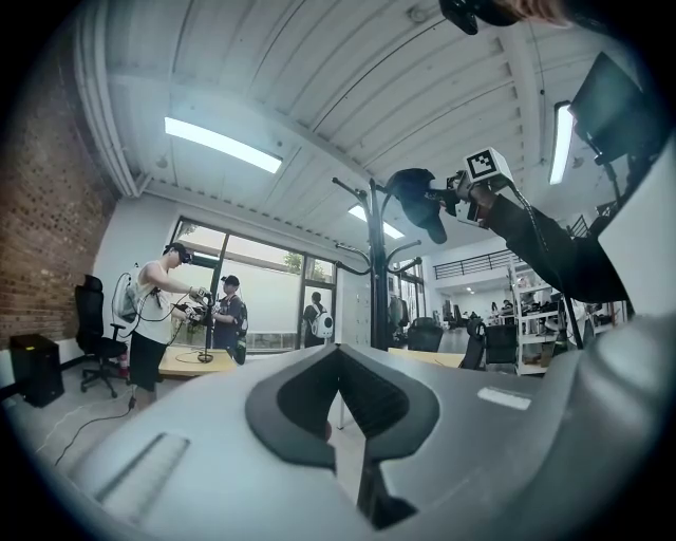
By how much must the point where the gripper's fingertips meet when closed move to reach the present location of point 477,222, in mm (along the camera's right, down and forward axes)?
(294, -156, 163)

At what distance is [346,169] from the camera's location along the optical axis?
155.8cm

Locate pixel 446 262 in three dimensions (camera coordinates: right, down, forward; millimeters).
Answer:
(3503, -228, 4595)

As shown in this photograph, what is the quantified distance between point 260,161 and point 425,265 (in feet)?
16.984

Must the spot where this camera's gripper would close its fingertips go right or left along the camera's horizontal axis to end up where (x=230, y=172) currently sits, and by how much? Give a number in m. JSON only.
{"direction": "left", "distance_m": 1.457}

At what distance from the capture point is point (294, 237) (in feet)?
10.311

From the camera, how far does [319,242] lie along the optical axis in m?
3.491

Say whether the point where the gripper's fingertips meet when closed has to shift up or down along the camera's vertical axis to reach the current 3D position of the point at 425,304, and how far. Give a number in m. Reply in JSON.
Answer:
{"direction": "down", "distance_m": 1.057}

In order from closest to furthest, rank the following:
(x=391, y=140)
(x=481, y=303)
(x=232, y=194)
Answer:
(x=391, y=140), (x=232, y=194), (x=481, y=303)

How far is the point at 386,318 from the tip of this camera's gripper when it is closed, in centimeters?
37.4

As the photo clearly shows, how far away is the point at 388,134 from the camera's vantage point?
129.1 centimetres

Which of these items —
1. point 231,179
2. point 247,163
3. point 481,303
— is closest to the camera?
point 247,163

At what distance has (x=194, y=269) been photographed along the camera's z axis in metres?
2.134

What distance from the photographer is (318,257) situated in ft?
12.319

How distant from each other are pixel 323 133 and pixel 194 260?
269.1cm

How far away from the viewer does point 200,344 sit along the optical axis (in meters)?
2.102

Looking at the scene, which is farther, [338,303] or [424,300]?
[424,300]

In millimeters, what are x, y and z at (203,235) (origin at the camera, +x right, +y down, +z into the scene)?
(-2372, -609, 2292)

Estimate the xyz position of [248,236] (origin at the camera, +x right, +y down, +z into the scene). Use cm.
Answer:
(-174.5, -65.5, 285.4)

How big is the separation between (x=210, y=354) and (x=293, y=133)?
86.91 inches

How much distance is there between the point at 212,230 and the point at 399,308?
15.849 feet

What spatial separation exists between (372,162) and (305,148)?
792 mm

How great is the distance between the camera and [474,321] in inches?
42.66

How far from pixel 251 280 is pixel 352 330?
7.415 feet

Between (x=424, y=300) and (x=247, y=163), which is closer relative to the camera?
(x=247, y=163)

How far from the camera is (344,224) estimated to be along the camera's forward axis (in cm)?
300.7

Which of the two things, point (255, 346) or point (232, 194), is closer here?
point (232, 194)
